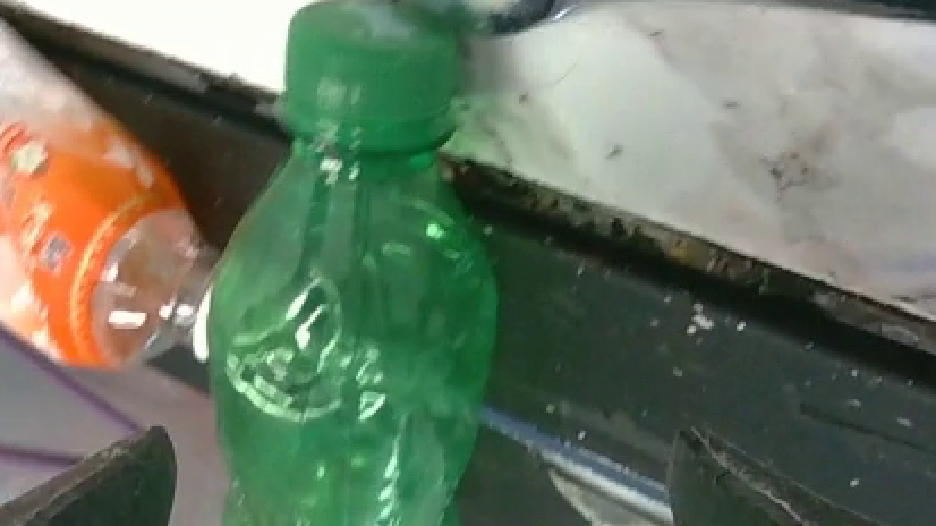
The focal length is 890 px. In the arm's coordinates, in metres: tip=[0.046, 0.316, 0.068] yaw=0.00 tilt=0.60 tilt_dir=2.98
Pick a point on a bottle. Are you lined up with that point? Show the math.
Bottle: pixel (352, 307)
Where the gripper would land if lowered straight down: (581, 268)
Offset right in the image ≈ -0.026 m
Offset up in the image ≈ 0.008 m (as if seen from straight overhead; perspective puts the point's pixel below the landing spot)
Image right, in the arm's axes = (cos(yaw), sin(yaw)) = (cos(0.00), sin(0.00)) = (1.000, 0.000)
Image up, in the arm's axes = (-sin(yaw), cos(yaw)) = (0.000, 1.000)
Move = offset right · image right + offset up · image up = -0.026 · (1.000, 0.000) + 0.008 · (0.000, 1.000) = (-0.026, 0.008) m
New position = tip + move = (0.046, 0.316) + (-0.026, 0.008) = (0.020, 0.324) m
Length of the move = √((-0.026)² + 0.008²) = 0.027 m
Lined up (within 0.02 m)? 0.027 ≥ 0.02, so no
